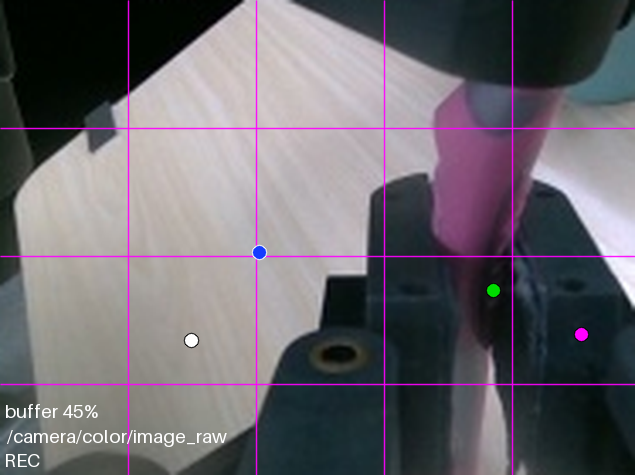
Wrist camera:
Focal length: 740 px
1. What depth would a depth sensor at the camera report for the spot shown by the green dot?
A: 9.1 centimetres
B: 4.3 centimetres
A
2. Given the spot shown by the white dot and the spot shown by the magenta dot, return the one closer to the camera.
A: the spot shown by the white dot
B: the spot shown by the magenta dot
B
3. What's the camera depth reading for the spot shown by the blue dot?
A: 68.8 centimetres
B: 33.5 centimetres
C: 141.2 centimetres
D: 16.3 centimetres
B
